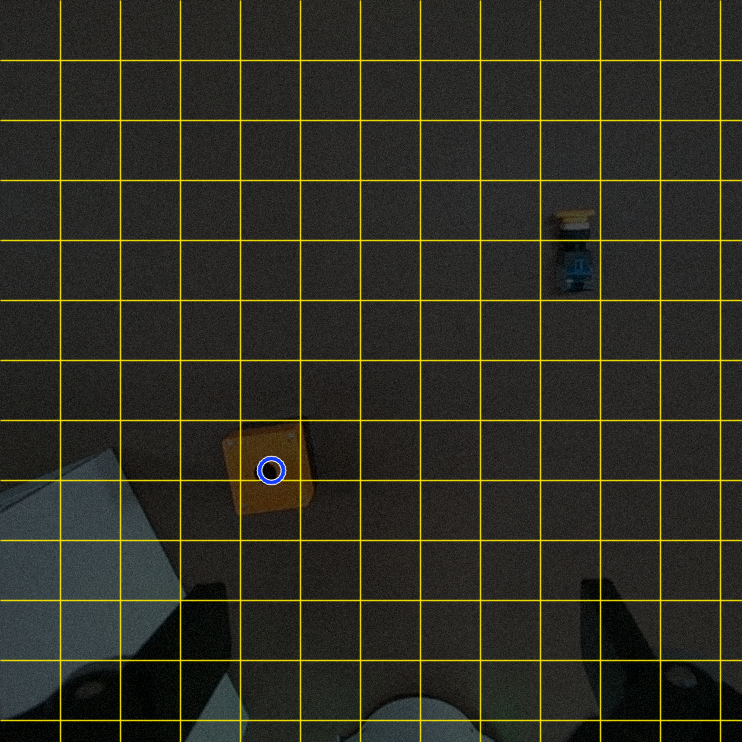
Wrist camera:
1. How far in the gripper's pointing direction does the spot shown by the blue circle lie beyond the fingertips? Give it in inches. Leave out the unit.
16.3
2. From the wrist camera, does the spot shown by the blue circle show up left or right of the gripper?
left
